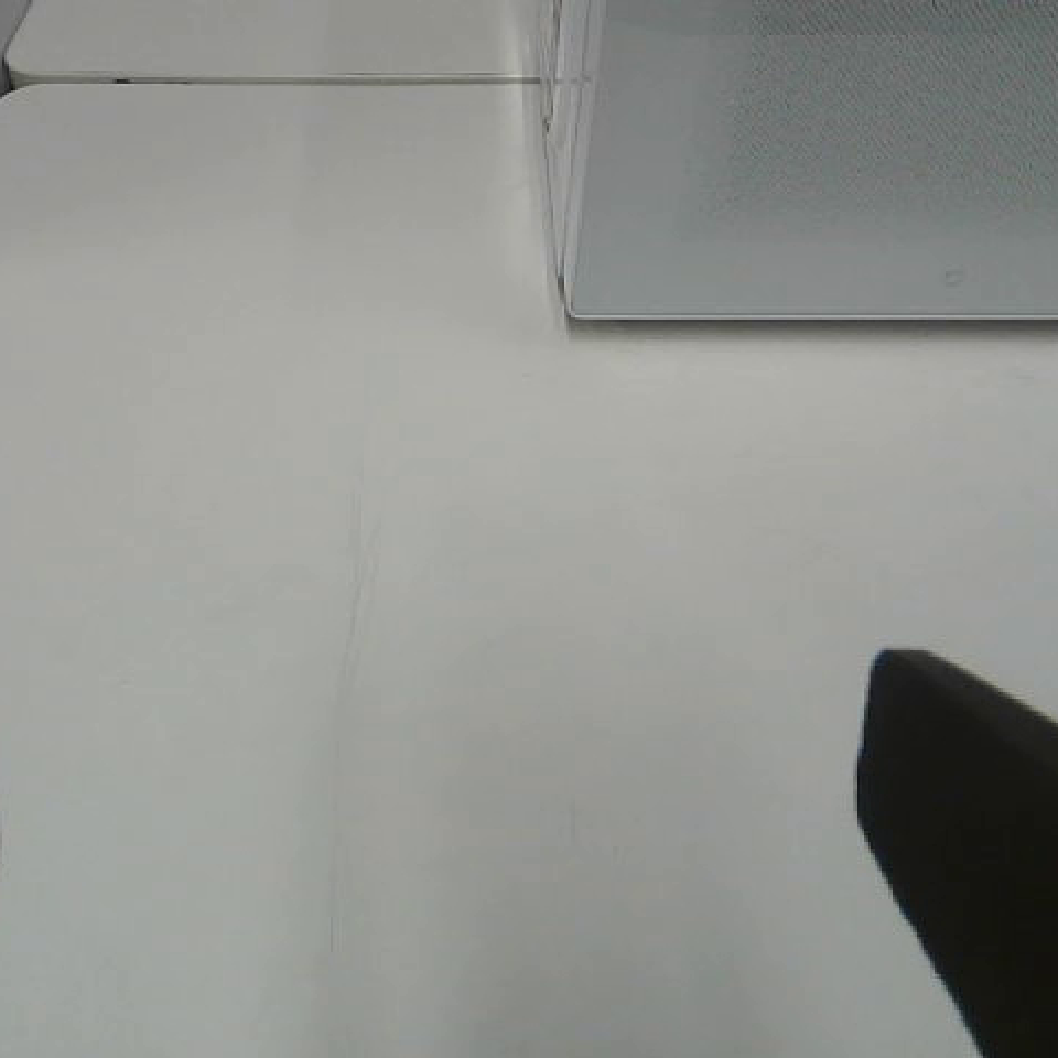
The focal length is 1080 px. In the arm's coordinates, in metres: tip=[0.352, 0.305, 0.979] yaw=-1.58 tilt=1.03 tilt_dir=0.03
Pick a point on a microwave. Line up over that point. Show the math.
Microwave: at (765, 159)
Going straight down, the gripper lands: below the picture
Gap right in the picture: about 0.137 m
Gap up in the picture: about 0.347 m
Picture right, in the arm's axes = (cos(yaw), sin(yaw)) = (cos(-1.58), sin(-1.58)) = (-0.009, -1.000)
Picture up, in the arm's axes = (-sin(yaw), cos(yaw)) = (1.000, -0.009)
Move = gap right * picture right + gap up * picture up = 0.137 * (-0.009, -1.000) + 0.347 * (1.000, -0.009) = (0.346, -0.140) m
Target = tip + move = (0.352, 0.305) + (0.346, -0.140) = (0.698, 0.165) m
Distance to move = sqrt(0.346^2 + (-0.140)^2) = 0.373 m
Lined up to begin with (within 0.02 m)? 0.373 >= 0.02, so no
